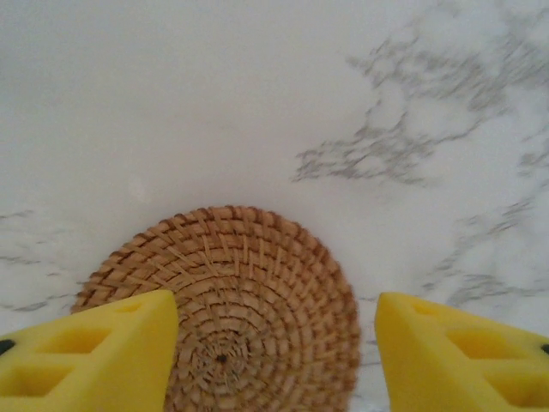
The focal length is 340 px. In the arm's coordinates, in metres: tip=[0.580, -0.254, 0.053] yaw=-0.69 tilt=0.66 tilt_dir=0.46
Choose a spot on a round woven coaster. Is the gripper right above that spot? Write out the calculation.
Round woven coaster: pixel (226, 313)
Spot straight below the gripper: (253, 291)
Gap right in the picture ~ -0.009 m
Gap up in the picture ~ -0.008 m
Picture right, in the arm's axes = (cos(yaw), sin(yaw)) = (cos(-0.69), sin(-0.69)) = (0.771, -0.637)
Picture up, in the arm's axes = (-sin(yaw), cos(yaw)) = (0.637, 0.771)
Move = gap right * picture right + gap up * picture up = -0.009 * (0.771, -0.637) + (-0.008) * (0.637, 0.771) = (-0.012, 0.000) m
Target = tip + move = (0.580, -0.254) + (-0.012, 0.000) = (0.568, -0.254) m
Length of the move = sqrt((-0.012)**2 + 0.000**2) = 0.012 m
Lined up (within 0.02 m)? 0.012 < 0.02, so yes
